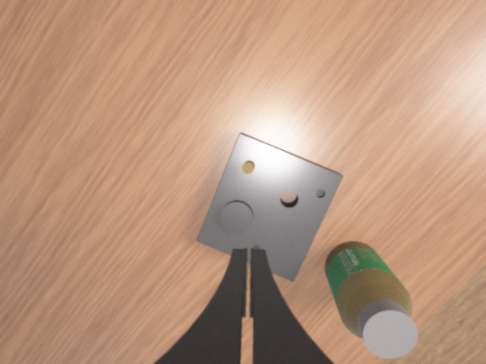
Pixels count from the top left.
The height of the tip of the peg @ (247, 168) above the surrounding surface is 0.016 m.
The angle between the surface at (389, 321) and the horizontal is 0°.
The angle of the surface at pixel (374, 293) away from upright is 29°.
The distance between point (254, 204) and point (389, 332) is 0.125 m.
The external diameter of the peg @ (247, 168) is 0.009 m.
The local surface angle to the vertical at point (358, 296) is 28°.
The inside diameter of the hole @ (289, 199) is 0.014 m.
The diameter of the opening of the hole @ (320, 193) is 0.007 m.
